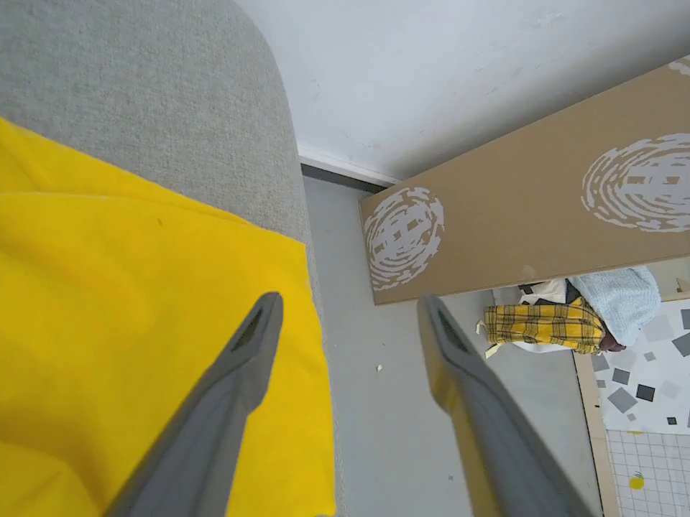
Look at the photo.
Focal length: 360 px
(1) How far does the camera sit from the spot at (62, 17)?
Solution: 6.2in
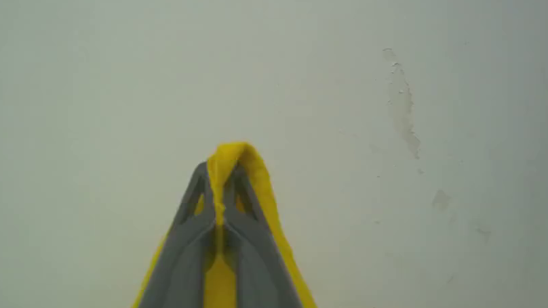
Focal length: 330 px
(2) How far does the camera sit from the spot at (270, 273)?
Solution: 2.6in
